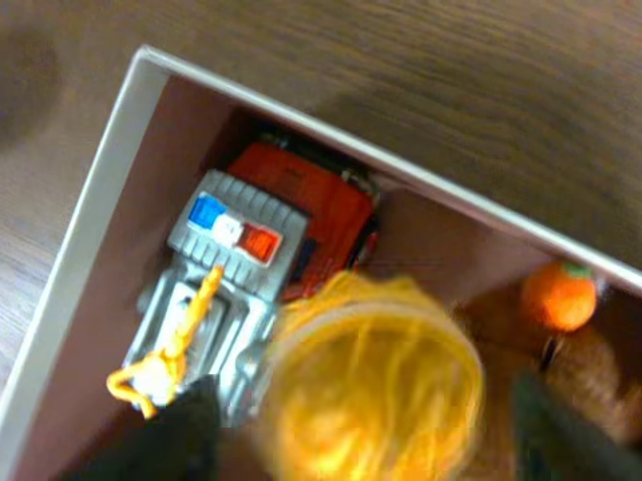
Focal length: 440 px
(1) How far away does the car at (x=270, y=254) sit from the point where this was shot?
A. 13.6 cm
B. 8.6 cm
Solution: A. 13.6 cm
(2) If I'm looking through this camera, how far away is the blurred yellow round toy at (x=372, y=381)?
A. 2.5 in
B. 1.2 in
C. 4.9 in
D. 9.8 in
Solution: C. 4.9 in
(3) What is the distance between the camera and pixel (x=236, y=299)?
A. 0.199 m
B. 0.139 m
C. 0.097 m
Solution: B. 0.139 m
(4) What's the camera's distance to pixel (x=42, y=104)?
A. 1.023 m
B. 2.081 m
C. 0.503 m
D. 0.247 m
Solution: D. 0.247 m
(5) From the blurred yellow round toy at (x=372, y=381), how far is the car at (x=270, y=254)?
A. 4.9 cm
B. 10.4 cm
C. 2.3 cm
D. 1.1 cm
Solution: A. 4.9 cm
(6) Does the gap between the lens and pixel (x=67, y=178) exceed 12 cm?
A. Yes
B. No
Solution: A. Yes
